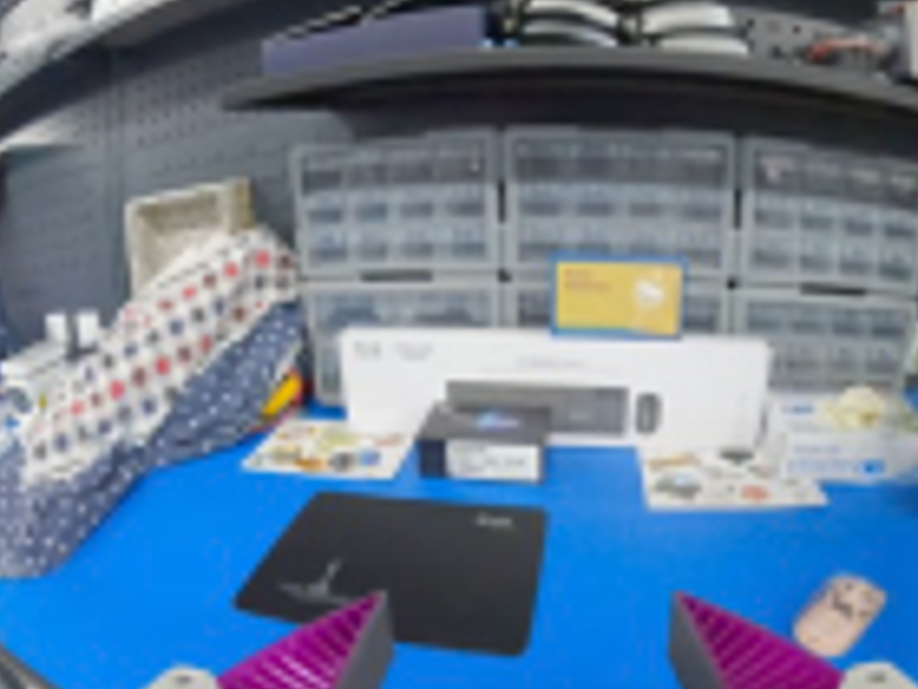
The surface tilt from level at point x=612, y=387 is 89°.
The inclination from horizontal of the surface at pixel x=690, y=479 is 2°.
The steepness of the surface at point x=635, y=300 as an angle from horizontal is 90°.
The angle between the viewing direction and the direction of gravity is 73°.
